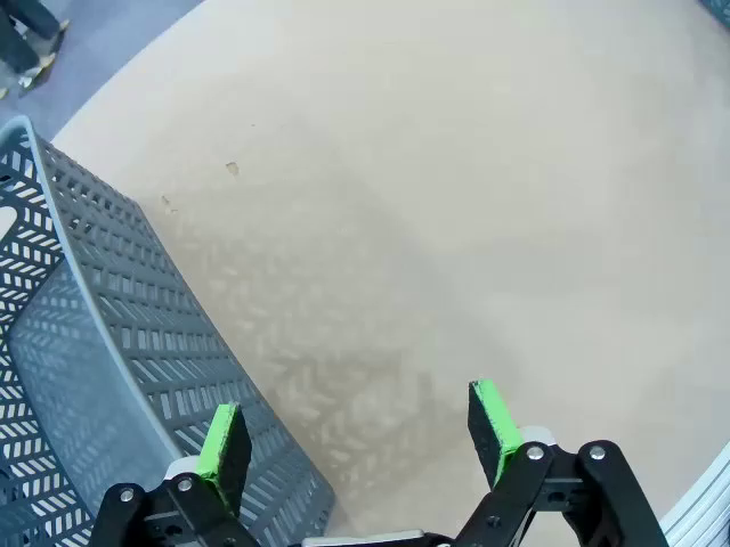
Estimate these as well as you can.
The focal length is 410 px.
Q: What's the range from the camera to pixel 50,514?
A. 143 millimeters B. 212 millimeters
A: B
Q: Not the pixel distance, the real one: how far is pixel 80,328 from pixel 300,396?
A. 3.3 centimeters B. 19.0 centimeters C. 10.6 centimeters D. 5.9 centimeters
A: B
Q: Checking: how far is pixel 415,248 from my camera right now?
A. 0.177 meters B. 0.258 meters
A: B
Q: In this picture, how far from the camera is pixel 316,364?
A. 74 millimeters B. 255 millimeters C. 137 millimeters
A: B
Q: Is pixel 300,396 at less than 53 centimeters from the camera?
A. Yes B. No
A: A
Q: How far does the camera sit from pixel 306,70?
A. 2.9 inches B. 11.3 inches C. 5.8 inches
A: B
